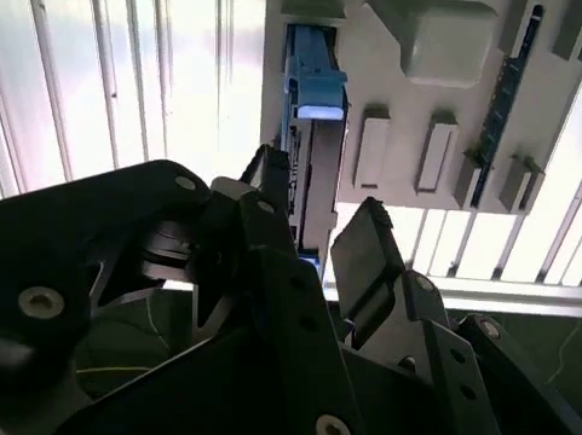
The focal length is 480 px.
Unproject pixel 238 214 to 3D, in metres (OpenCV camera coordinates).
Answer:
(-0.012, -0.001, 0.107)

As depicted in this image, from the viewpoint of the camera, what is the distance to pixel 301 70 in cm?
19.5

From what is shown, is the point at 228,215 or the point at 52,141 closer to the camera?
the point at 228,215

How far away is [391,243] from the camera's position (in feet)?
0.444

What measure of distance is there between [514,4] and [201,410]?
30.8 centimetres

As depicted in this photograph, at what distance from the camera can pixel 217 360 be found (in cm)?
7.5

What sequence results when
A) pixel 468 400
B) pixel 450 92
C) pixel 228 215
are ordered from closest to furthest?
pixel 468 400
pixel 228 215
pixel 450 92

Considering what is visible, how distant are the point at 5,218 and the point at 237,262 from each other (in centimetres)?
4.3

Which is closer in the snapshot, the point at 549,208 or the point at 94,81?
the point at 94,81

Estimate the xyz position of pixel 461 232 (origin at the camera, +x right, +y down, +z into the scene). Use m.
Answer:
(0.141, 0.013, 0.397)

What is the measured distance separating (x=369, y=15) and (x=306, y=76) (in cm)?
14.4

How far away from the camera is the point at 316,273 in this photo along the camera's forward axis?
9.4 centimetres

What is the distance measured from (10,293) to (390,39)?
29.0 cm

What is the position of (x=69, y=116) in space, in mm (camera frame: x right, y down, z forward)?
(-161, -73, 347)

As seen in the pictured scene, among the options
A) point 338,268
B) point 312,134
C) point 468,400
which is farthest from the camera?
point 312,134

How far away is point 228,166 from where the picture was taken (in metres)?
0.367

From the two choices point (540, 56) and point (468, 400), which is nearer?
point (468, 400)

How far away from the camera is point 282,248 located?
0.101 meters

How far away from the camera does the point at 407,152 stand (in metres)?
0.347

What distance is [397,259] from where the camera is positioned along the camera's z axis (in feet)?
0.425

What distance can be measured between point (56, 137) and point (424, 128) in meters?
0.268

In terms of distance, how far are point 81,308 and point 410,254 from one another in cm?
36.8

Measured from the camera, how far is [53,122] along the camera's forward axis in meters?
0.349
